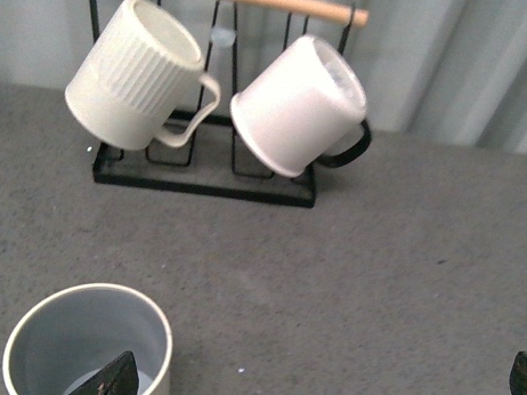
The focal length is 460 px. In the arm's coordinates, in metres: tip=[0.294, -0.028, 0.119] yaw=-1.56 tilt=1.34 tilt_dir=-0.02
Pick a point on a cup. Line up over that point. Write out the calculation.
Cup: pixel (145, 62)
Where the gripper would land: below the image
Error right in the image ≈ -0.104 m
Error up in the image ≈ 0.293 m
Image right, in the arm's axes = (cos(yaw), sin(yaw)) = (cos(-1.56), sin(-1.56)) = (0.011, -1.000)
Image up, in the arm's axes = (-sin(yaw), cos(yaw)) = (1.000, 0.011)
Move = error right · image right + error up · image up = -0.104 · (0.011, -1.000) + 0.293 · (1.000, 0.011) = (0.292, 0.107) m
Target = tip + move = (0.294, -0.028) + (0.292, 0.107) = (0.586, 0.079) m
Distance to move = √(0.292² + 0.107²) = 0.311 m
Lined up already (within 0.02 m)? 0.311 ≥ 0.02, so no
